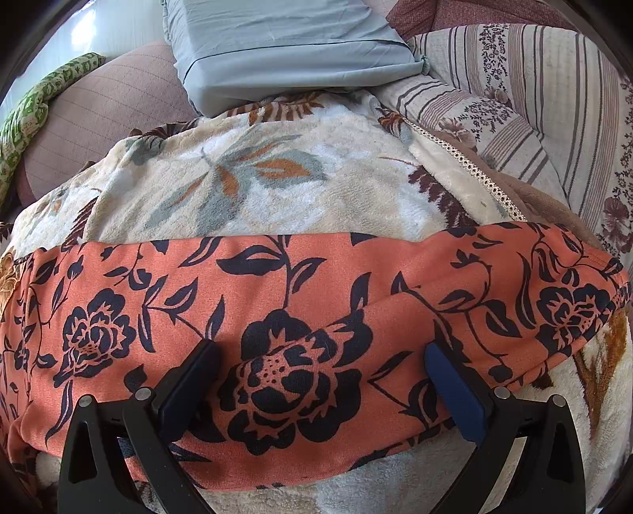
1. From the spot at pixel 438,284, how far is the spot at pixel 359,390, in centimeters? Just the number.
6
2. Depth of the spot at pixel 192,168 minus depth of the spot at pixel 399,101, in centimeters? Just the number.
-7
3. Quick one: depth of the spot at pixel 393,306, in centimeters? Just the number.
10
